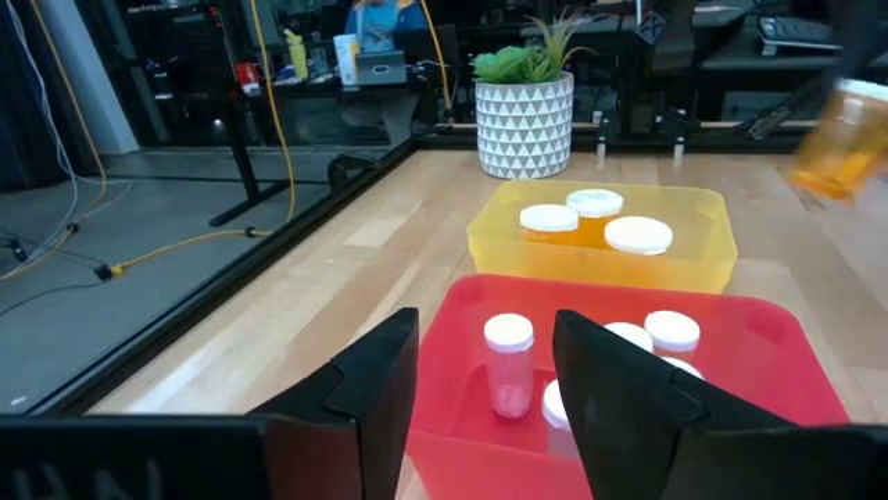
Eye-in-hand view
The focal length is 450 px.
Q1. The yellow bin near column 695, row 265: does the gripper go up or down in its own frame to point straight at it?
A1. down

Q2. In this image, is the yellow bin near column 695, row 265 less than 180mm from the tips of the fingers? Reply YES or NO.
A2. NO

